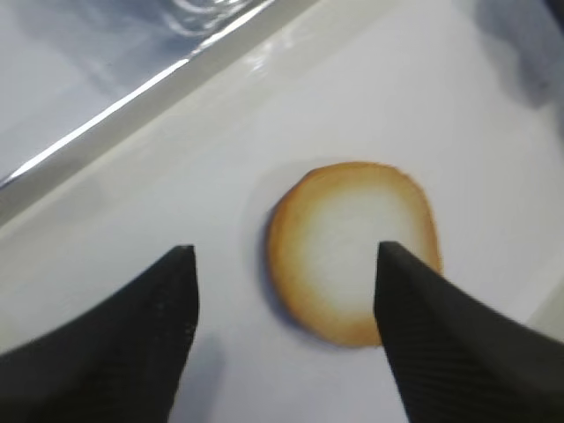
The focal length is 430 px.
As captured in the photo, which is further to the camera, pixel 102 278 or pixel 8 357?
pixel 102 278

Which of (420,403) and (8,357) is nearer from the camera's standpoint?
(8,357)

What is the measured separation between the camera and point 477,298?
0.261m

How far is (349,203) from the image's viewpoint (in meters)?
0.230

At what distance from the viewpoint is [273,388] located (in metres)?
0.218

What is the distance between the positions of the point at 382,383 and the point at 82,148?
0.632 feet

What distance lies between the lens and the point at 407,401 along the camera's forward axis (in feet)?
0.323

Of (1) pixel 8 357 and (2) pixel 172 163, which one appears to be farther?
(2) pixel 172 163

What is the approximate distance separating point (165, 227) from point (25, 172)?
6.1 centimetres

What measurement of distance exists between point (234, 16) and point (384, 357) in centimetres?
19.2

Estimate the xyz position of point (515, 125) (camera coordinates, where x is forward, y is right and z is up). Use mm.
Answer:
(278, 148, 42)

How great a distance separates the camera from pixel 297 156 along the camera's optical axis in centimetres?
22.4

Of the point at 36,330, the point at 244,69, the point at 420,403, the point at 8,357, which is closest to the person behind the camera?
the point at 8,357

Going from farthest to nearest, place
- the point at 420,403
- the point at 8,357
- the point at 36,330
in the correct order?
1. the point at 36,330
2. the point at 420,403
3. the point at 8,357

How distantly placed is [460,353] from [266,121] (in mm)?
166

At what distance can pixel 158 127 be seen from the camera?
0.200 metres

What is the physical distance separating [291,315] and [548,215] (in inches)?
7.30

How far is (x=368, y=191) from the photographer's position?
0.764ft

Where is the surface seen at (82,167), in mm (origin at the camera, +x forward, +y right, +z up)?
(189, -87, 10)

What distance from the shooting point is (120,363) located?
0.223 ft

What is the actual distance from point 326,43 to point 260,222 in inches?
4.03

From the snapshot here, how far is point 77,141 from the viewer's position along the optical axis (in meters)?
0.171

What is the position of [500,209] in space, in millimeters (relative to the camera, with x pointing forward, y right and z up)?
(270, 135, -11)
